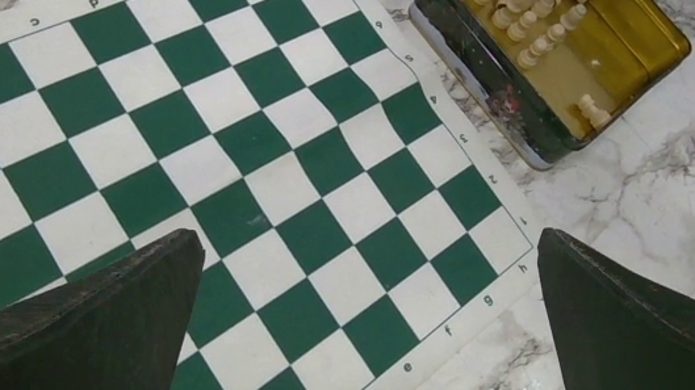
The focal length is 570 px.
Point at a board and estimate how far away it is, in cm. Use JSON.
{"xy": [214, 150], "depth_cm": 36.0}
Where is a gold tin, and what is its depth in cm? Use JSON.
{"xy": [464, 58], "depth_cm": 42.8}
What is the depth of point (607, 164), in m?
0.462
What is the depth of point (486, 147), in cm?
42.8
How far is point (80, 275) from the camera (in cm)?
31.0
